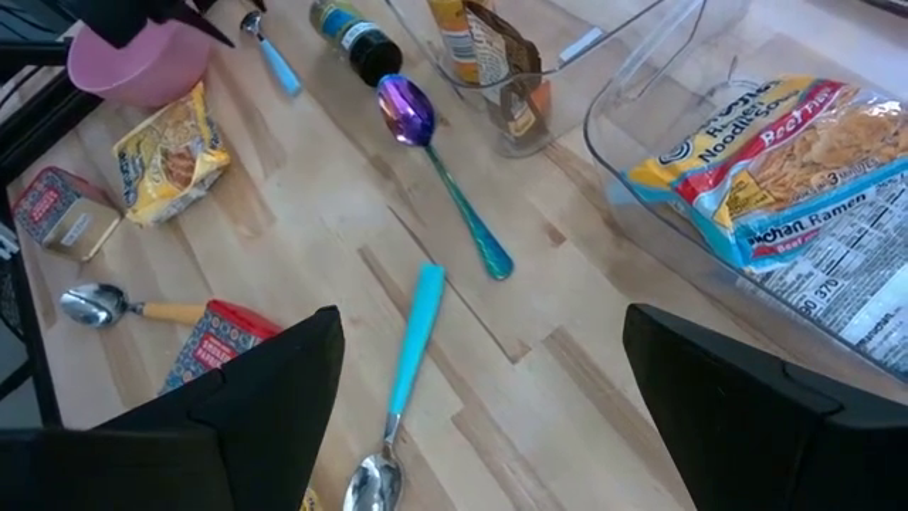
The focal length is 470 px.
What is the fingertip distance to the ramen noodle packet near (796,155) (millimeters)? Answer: 229 millimeters.
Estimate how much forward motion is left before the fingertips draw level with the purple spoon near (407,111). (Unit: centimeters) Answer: 30.5 centimeters.
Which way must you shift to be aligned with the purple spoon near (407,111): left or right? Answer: Left.
